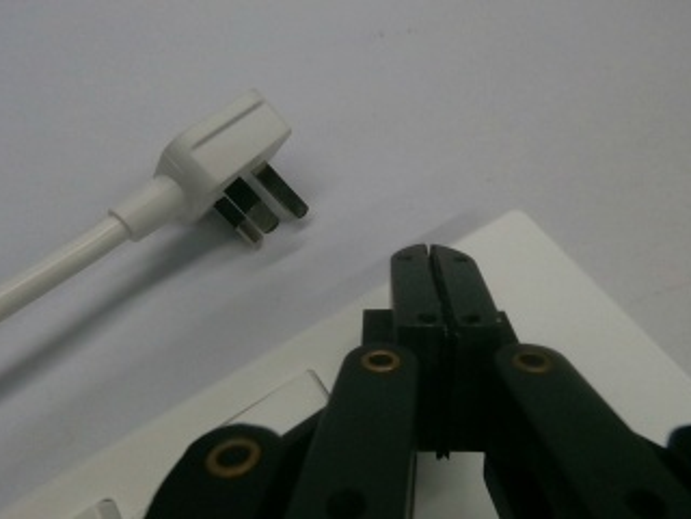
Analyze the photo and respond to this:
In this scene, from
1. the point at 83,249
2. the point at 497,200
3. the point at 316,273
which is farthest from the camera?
the point at 497,200

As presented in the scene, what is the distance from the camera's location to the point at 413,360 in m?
0.071

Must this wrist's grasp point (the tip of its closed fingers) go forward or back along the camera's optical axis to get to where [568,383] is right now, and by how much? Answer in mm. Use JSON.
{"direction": "back", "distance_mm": 47}

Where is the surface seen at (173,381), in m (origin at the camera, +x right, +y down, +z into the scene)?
(-0.044, 0.032, 0.124)

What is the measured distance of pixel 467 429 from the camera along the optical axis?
78 mm

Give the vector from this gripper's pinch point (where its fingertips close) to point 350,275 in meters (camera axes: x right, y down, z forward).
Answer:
(-0.017, -0.001, 0.033)

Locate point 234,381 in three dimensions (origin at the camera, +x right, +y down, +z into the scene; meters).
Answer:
(-0.023, 0.026, 0.101)

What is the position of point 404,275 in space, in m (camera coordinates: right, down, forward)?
(0.012, 0.003, 0.094)

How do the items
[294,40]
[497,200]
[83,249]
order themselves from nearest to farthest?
[83,249] → [497,200] → [294,40]

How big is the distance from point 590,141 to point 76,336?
7.71 inches

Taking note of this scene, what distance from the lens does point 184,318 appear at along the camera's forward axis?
0.437 feet

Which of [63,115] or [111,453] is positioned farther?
[63,115]

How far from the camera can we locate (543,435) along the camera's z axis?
0.181 feet

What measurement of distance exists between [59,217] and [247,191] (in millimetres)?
61

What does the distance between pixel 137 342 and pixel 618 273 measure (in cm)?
15.2

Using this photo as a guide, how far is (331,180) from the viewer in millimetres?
164

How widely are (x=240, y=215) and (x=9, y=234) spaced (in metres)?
0.067

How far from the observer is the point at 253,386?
0.100 m

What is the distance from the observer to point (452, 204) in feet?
0.534

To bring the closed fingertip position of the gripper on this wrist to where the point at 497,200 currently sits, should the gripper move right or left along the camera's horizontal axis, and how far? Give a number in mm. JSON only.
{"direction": "right", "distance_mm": 37}

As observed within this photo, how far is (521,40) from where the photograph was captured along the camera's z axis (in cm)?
22.2

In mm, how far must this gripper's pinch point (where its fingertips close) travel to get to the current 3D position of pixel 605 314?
50

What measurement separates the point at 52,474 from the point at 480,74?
205 mm

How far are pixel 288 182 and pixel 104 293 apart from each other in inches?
2.56

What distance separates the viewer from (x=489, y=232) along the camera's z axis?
0.421ft

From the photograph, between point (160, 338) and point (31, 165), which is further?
point (31, 165)
